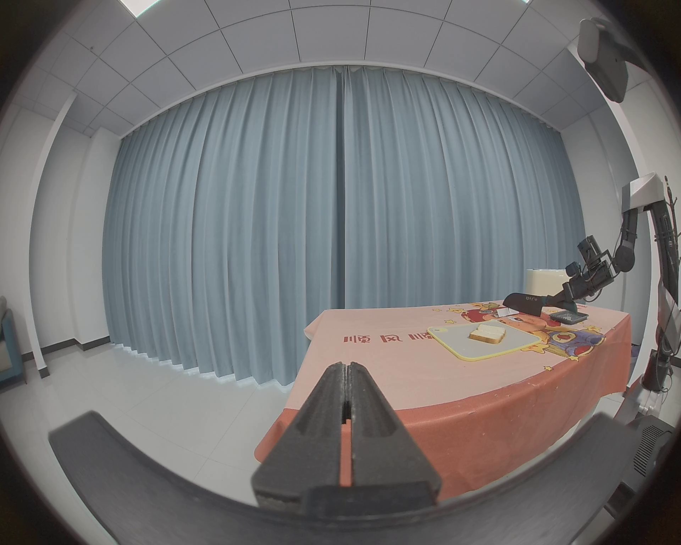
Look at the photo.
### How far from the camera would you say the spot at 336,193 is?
3.9 ft.

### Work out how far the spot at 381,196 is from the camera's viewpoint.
4.0 ft.

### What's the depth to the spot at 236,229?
4.0 ft.

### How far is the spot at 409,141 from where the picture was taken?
3.9 ft.

